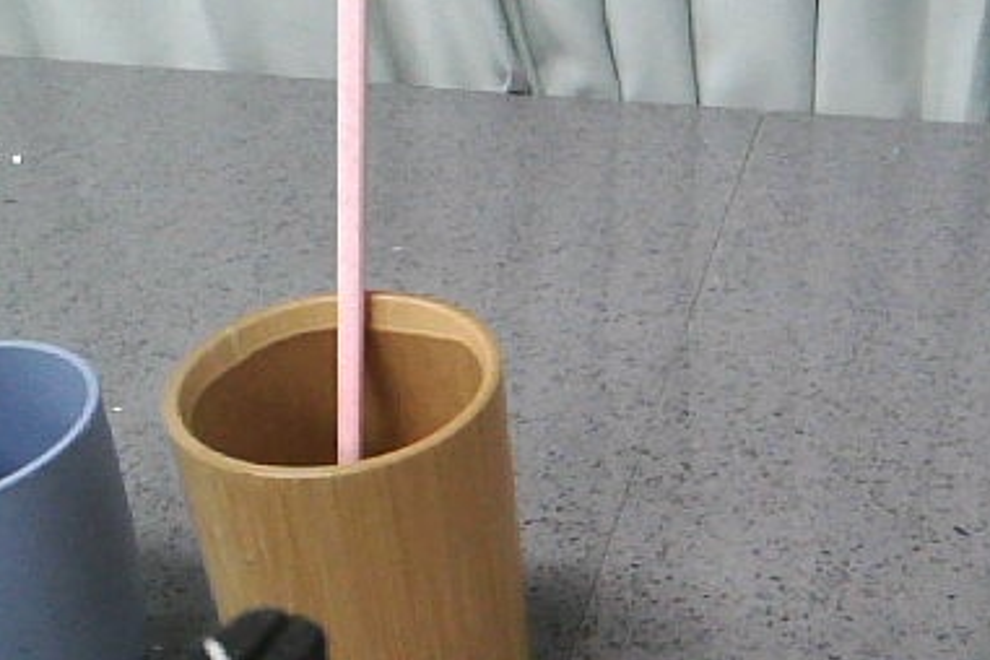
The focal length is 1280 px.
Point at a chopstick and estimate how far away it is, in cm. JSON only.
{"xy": [352, 188], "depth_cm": 33.2}
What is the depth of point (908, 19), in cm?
74.0
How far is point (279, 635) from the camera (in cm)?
10.6
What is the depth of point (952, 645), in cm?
41.5
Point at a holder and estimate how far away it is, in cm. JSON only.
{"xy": [362, 606], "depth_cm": 31.1}
